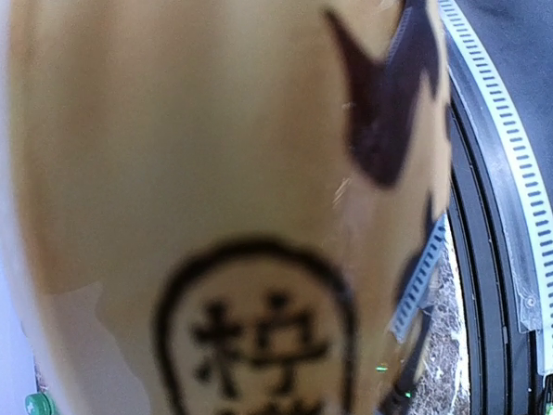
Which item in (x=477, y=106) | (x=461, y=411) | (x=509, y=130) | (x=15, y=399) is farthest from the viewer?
(x=15, y=399)

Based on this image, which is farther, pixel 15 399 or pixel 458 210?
pixel 15 399

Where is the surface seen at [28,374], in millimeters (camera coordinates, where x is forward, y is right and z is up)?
(436, -493, -333)

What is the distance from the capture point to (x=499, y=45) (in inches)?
12.59

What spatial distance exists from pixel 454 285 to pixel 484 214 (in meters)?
0.081

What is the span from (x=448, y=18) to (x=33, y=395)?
70.5cm

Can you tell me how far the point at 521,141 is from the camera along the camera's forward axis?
0.286 meters

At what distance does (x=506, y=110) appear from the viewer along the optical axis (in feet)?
0.986

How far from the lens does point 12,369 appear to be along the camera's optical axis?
1.336 feet

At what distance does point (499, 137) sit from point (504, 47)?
0.482 ft

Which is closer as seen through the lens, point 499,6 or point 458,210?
point 458,210

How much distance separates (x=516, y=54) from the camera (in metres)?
0.309

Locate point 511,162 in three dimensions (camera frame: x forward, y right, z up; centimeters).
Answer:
(28.5, 26.2, 5.1)

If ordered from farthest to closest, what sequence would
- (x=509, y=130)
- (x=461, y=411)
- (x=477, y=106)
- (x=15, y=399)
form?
(x=15, y=399)
(x=477, y=106)
(x=509, y=130)
(x=461, y=411)

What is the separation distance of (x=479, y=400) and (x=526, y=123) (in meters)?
0.311

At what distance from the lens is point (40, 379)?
0.424m

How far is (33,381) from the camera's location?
44.2 centimetres

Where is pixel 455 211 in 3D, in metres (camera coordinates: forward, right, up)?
(0.298, 0.187, -0.003)

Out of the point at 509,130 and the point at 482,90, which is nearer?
the point at 509,130

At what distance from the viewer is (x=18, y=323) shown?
0.452 metres

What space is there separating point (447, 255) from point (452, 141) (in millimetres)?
127

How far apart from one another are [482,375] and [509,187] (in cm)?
19.8

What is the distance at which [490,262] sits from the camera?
0.891 ft
